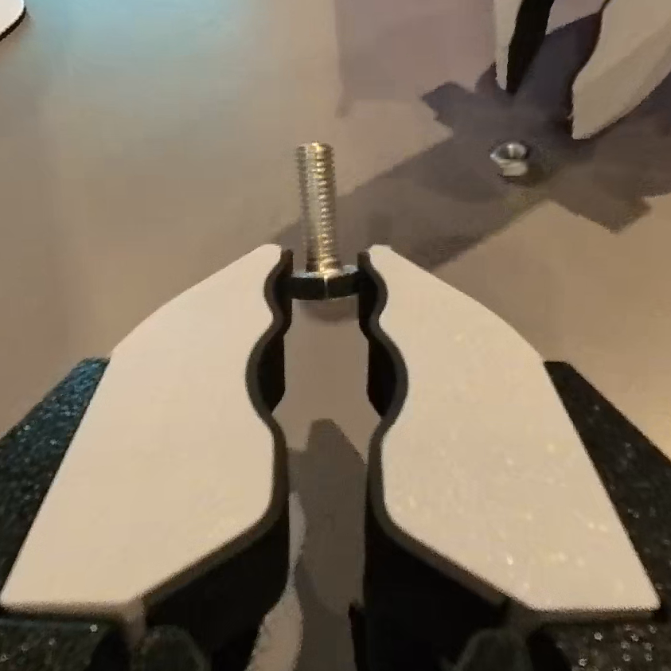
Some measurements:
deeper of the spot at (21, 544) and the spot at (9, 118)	The spot at (9, 118).
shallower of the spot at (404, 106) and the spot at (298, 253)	The spot at (298, 253).
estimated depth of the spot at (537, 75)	259 millimetres.
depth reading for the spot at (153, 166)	261 millimetres.
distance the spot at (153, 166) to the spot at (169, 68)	72 millimetres.
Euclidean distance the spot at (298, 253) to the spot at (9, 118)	177 millimetres.
